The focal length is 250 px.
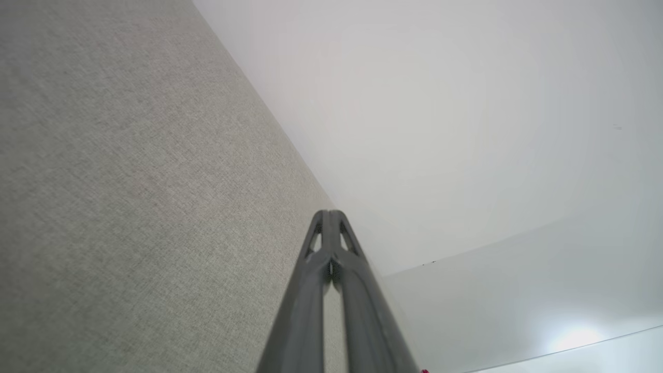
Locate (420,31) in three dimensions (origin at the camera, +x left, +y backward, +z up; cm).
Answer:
(-17.4, -48.6, 28.2)

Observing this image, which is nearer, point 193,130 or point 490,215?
point 193,130

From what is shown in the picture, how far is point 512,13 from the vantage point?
1.437ft

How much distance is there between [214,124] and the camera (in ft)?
0.86

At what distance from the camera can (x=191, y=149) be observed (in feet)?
0.73

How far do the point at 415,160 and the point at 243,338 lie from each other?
0.55 metres

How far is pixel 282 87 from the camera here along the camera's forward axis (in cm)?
56.1

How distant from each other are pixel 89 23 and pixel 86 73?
0.178 ft

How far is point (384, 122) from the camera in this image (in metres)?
0.59

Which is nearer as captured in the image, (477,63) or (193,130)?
(193,130)

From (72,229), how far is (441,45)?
1.905ft

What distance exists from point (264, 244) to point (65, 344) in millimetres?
151

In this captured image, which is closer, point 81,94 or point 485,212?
point 81,94

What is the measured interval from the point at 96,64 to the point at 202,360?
0.717ft

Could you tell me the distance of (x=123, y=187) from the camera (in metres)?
0.16

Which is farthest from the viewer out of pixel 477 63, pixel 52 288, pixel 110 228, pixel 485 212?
pixel 485 212

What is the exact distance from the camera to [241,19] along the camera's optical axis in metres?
0.49

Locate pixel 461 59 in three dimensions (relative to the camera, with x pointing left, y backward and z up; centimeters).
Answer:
(-25.9, -49.7, 23.3)

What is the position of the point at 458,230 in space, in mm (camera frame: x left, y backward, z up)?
(-379, -749, -154)

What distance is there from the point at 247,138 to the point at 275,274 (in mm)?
162

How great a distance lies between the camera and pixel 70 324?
4.56 inches

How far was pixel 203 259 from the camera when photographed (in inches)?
7.37

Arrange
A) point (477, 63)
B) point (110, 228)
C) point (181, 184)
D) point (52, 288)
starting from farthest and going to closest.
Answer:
point (477, 63)
point (181, 184)
point (110, 228)
point (52, 288)
